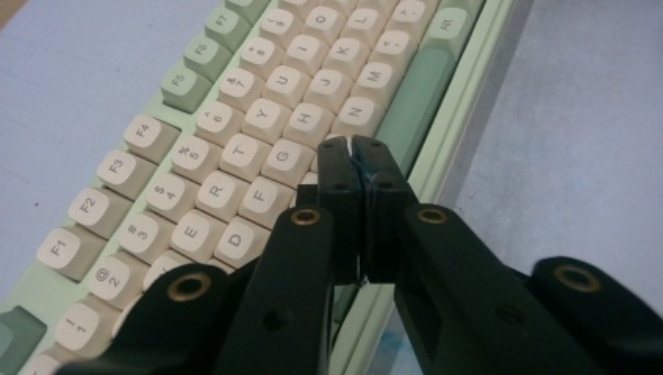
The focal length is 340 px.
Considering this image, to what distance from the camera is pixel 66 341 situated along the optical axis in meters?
0.120

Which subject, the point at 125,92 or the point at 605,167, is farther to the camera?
the point at 125,92

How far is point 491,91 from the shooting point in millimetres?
161

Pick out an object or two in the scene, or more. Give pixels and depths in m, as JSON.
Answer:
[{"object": "green space bar", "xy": [419, 97], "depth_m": 0.136}]

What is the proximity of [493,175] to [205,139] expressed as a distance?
0.126 meters

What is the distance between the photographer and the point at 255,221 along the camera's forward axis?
0.426 feet

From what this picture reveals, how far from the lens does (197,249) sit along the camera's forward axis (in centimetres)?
12.8

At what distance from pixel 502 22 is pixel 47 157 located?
0.883 ft

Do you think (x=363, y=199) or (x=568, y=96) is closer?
(x=363, y=199)

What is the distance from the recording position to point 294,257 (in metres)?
0.066

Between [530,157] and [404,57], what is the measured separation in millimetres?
69

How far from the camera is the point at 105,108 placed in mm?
218

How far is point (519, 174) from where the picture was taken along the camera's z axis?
143 millimetres

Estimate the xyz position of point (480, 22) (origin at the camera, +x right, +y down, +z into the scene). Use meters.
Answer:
(0.067, -0.075, 0.152)

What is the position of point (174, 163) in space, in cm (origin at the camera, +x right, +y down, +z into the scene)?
(-6.5, -1.0, 14.0)

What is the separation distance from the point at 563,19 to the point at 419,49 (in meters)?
0.082

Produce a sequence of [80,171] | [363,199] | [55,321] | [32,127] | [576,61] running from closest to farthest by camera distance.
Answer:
[363,199], [55,321], [576,61], [80,171], [32,127]

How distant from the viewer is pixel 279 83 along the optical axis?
150 mm
